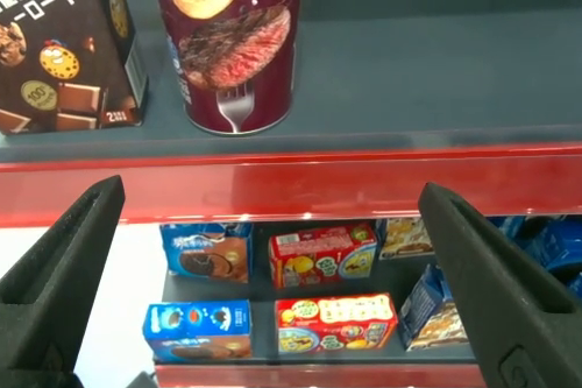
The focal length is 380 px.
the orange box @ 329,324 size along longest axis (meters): 0.150
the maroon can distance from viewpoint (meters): 0.171
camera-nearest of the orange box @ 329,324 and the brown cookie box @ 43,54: brown cookie box
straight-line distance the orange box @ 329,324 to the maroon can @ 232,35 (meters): 0.395
